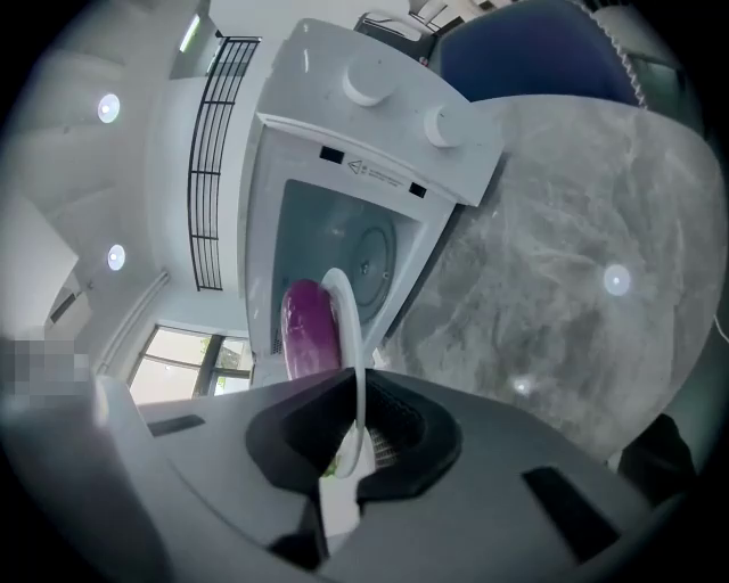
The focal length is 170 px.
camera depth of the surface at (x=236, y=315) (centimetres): 362.1
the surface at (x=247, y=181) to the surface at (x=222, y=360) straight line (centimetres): 458.3
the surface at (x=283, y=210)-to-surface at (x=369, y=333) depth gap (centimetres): 16.2
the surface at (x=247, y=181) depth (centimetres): 12.4
